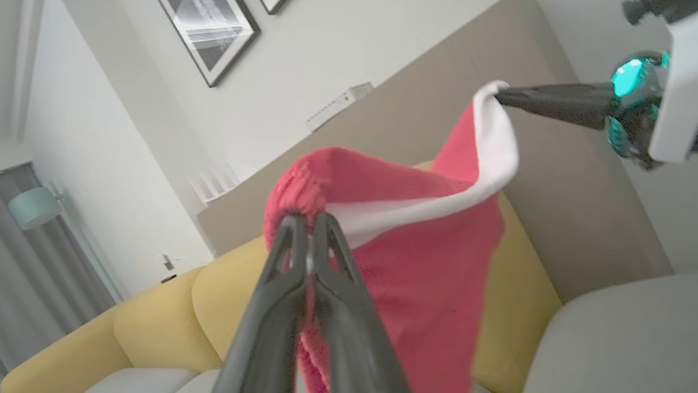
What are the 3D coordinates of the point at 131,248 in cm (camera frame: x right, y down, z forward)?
(-141.8, 34.2, 231.3)

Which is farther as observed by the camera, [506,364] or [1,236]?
[1,236]

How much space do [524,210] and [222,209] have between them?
117.9 centimetres

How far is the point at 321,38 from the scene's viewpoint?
4.196ft

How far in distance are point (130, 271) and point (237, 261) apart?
5.952 feet

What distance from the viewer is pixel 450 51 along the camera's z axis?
0.844 m

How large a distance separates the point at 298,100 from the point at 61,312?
110.33 inches

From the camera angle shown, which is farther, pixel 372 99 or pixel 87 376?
pixel 87 376

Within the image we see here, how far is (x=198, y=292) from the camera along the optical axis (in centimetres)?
136.9

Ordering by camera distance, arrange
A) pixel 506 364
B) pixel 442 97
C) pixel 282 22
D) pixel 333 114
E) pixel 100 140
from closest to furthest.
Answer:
pixel 506 364 → pixel 442 97 → pixel 333 114 → pixel 282 22 → pixel 100 140

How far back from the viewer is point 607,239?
0.814m

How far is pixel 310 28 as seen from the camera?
4.209ft

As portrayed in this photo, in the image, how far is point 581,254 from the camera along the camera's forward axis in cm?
85.5

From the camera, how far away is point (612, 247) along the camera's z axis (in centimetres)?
81.5

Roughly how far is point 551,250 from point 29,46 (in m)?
2.721

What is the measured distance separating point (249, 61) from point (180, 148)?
0.611 metres

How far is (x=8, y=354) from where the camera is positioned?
95.44 inches

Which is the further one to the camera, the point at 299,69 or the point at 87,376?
the point at 87,376

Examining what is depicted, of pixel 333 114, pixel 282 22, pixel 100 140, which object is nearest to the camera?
pixel 333 114

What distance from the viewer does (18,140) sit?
278.8 centimetres

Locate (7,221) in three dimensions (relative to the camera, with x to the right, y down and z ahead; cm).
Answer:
(-271.9, 19.7, 266.9)

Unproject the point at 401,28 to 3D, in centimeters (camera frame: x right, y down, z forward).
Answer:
(15.2, -49.6, 112.2)

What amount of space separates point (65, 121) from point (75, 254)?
140.5cm
